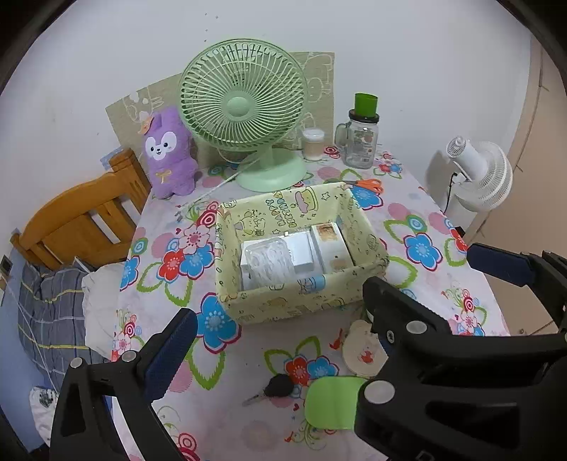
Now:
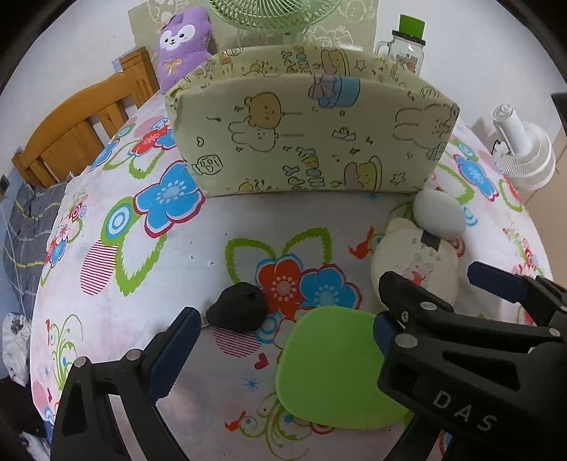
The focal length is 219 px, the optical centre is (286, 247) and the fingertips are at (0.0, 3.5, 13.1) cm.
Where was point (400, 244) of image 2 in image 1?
[358, 336]
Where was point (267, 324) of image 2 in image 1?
[295, 390]
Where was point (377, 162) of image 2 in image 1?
[339, 298]
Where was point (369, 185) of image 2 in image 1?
[337, 305]
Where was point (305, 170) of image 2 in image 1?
[299, 310]
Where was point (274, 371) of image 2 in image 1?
[303, 410]
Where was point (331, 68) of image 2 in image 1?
[303, 204]
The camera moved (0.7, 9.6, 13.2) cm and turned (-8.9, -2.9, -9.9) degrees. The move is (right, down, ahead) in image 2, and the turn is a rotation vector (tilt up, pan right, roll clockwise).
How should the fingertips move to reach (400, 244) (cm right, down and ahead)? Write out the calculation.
Match in image 1: (358, 336)
Lens distortion: too large to triangulate
Estimated depth ≈ 14.1 cm
Right of the camera ≈ 8.2 cm
Down from the camera ≈ -0.2 cm
From the fingertips = (right, down, depth) - fingertips = (8.2, -0.2, 14.1) - (0.0, 3.5, 13.1) = (8.2, -3.7, 1.0) cm
Between the fingers? no
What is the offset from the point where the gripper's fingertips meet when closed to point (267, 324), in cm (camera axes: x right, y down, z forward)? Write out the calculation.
Match in image 1: (295, 390)
Lens distortion: too large to triangulate
Estimated depth ≈ 12.9 cm
Right of the camera ≈ -1.1 cm
Down from the camera ≈ 4.7 cm
From the fingertips = (right, down, depth) - fingertips = (-1.1, 4.7, 12.9) - (0.0, 3.5, 13.1) = (-1.1, 1.2, -0.2) cm
Between the fingers? maybe
